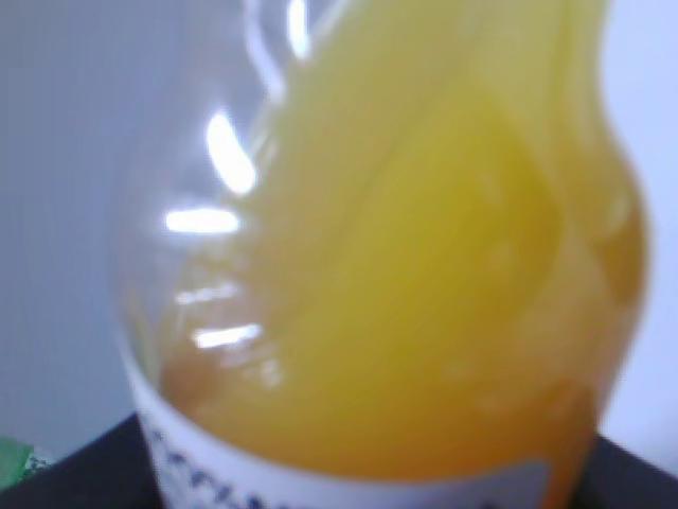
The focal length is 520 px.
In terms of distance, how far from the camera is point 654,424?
0.529 feet

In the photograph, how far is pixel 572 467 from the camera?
70mm

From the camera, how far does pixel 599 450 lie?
0.076m

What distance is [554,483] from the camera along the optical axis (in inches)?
2.67

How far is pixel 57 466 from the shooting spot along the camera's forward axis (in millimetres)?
71

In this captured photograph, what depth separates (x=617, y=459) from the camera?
0.238ft

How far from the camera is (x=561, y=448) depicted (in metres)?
0.075

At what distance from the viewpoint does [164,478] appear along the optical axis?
6.9cm

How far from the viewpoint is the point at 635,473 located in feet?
0.225
